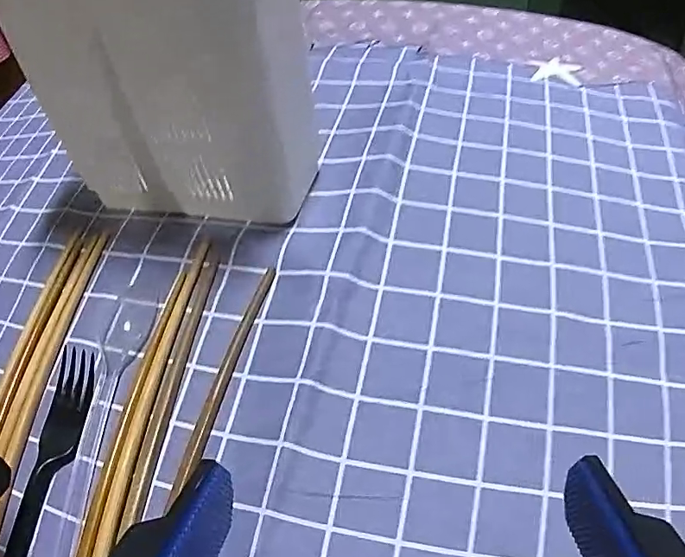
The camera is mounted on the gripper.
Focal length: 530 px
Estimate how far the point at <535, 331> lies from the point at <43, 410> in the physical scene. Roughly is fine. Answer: around 24 cm
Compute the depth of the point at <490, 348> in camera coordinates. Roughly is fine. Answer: around 22 cm
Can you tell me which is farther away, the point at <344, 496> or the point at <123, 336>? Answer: the point at <123, 336>
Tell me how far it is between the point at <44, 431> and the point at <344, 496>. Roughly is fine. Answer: around 15 cm
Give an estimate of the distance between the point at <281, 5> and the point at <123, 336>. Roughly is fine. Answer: around 17 cm
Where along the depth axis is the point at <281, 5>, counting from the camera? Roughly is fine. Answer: around 20 cm
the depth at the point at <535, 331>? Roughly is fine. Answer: around 22 cm
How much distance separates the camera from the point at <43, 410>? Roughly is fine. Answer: around 23 cm
